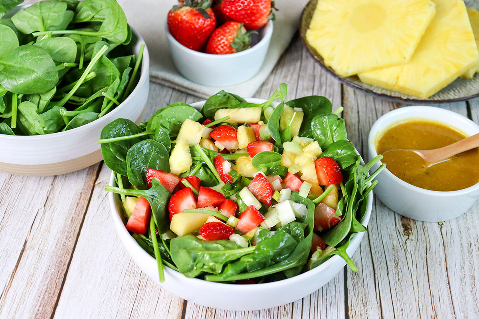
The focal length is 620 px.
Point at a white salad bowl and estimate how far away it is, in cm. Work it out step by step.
Location: (229, 290)
Edge pixels: (129, 253), (326, 282)
Size in pixels = √((326 - 129)² + (282 - 253)²) = 199 px
Real size ≈ 14.0 cm
Distance from the camera = focal length · real size / size in pixels = 620 · 14.0 / 199 = 43.6 cm
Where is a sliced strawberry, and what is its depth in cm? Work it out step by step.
Location: (139, 217)
Edge pixels: (134, 232), (145, 198)
Size in pixels = √((145 - 134)² + (232 - 198)²) = 36 px
Real size ≈ 2.6 cm
Distance from the camera = focal length · real size / size in pixels = 620 · 2.6 / 36 = 44.8 cm
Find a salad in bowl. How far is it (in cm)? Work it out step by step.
Location: (240, 187)
Edge pixels: (106, 187), (369, 192)
Size in pixels = √((369 - 106)² + (192 - 187)²) = 263 px
Real size ≈ 20.1 cm
Distance from the camera = focal length · real size / size in pixels = 620 · 20.1 / 263 = 47.4 cm
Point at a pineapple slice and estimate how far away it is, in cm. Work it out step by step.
Location: (239, 115)
Edge pixels: (214, 115), (260, 115)
Size in pixels = 260 - 214 = 46 px
Real size ≈ 3.9 cm
Distance from the camera = focal length · real size / size in pixels = 620 · 3.9 / 46 = 52.6 cm
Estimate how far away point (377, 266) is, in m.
0.519
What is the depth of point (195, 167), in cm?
48.7
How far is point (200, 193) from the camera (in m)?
0.459
